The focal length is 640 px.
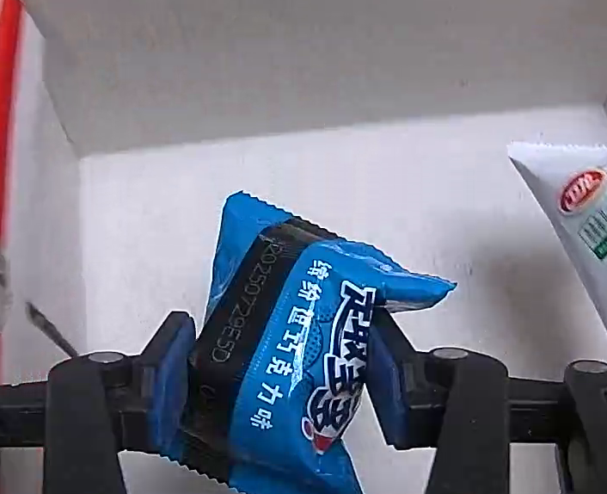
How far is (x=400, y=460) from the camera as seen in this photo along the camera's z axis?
23.2 centimetres

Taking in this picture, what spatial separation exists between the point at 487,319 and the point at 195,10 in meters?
0.17

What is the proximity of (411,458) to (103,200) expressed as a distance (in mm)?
165

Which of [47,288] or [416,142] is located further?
[416,142]

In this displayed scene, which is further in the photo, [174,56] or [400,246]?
[400,246]

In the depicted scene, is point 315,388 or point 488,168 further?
point 488,168

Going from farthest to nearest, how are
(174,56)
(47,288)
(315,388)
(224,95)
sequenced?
(224,95), (174,56), (47,288), (315,388)

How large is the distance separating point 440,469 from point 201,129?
0.22 metres

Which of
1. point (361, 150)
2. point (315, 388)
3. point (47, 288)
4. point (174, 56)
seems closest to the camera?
point (315, 388)

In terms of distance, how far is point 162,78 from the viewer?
239mm

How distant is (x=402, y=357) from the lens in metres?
0.12

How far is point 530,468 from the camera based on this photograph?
0.23m

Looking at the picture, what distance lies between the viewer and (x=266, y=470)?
13.4cm

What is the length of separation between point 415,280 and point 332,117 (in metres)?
0.15

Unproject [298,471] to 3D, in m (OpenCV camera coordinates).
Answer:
(-0.001, 0.047, 0.130)

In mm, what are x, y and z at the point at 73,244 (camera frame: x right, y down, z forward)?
(-92, 0, 246)

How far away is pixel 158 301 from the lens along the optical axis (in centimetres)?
25.2

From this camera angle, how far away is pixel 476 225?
0.28m

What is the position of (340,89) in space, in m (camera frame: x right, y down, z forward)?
(0.016, -0.066, 0.265)

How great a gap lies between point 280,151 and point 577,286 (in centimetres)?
14.5

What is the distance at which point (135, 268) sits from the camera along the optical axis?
25.6 centimetres

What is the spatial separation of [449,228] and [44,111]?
0.17 metres

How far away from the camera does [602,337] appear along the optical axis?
257mm
